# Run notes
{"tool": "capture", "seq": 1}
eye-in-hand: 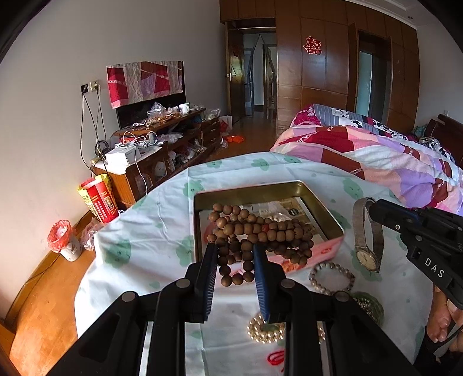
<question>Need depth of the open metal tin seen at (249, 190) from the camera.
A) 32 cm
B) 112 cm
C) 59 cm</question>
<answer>A</answer>
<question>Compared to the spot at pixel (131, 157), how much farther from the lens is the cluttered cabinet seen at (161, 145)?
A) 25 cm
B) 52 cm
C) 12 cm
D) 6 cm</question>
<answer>A</answer>
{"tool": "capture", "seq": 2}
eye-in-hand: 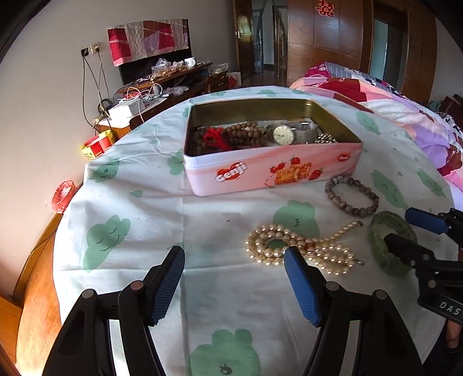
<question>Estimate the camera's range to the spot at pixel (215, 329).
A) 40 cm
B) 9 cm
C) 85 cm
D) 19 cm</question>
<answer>B</answer>
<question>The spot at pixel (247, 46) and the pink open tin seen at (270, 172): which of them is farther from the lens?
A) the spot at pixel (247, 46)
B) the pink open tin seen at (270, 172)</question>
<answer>A</answer>
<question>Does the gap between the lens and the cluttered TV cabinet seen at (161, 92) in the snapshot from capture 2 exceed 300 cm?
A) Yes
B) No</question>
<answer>B</answer>
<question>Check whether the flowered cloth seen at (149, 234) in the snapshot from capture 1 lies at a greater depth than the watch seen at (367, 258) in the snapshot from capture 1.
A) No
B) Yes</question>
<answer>B</answer>
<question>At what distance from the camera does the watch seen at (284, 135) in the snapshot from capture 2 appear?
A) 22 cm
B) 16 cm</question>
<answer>A</answer>
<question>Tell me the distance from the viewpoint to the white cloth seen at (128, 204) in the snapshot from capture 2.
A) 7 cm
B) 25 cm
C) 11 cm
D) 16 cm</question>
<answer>D</answer>
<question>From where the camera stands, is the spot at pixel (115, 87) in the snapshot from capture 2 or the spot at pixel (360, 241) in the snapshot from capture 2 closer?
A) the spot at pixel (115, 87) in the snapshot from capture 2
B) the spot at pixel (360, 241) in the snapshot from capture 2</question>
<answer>B</answer>
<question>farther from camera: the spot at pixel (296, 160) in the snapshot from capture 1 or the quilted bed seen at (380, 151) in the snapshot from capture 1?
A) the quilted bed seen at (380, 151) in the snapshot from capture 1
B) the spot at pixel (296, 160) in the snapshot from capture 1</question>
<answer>A</answer>
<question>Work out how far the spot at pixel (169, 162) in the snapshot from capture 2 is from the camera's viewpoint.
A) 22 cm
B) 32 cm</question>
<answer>A</answer>
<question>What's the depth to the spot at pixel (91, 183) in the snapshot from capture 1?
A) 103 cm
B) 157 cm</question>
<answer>A</answer>
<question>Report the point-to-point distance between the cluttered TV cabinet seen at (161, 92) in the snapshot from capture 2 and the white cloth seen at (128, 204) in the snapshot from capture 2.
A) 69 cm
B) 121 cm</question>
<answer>B</answer>
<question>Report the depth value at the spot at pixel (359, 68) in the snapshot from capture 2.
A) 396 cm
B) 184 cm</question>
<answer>B</answer>
